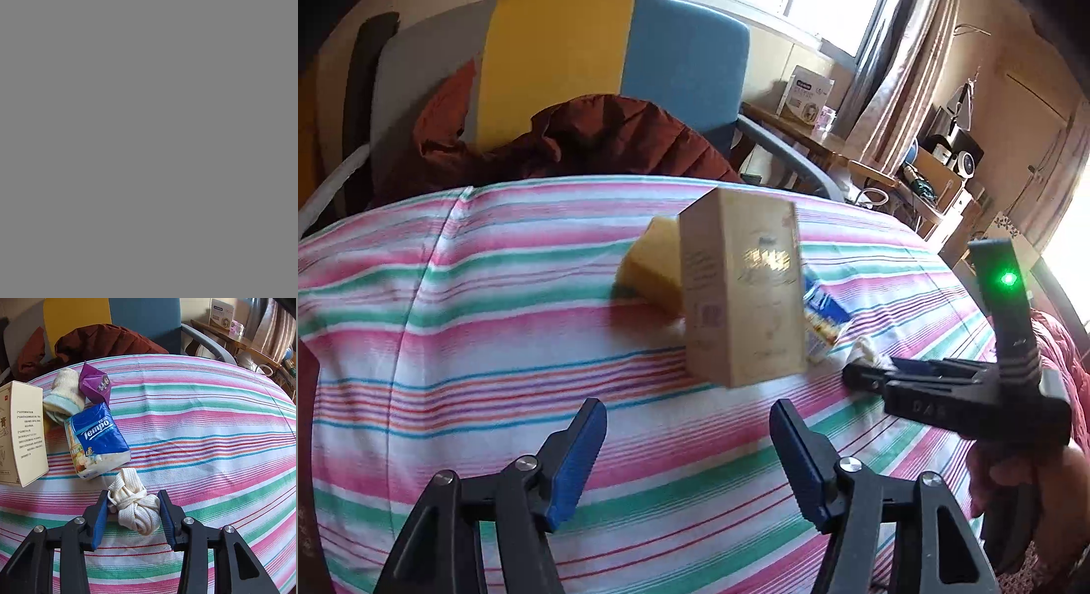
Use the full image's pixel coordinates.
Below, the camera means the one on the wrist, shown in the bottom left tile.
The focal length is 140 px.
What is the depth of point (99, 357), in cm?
34.6
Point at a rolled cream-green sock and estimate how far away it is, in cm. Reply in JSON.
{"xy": [65, 398], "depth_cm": 13.3}
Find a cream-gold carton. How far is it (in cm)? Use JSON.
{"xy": [17, 435], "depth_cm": 8.7}
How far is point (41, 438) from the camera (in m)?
0.124
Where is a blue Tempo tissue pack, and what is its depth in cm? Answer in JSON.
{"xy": [98, 439], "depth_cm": 12.4}
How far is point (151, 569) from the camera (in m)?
0.092
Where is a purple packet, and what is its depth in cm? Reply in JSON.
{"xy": [95, 383], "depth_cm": 14.2}
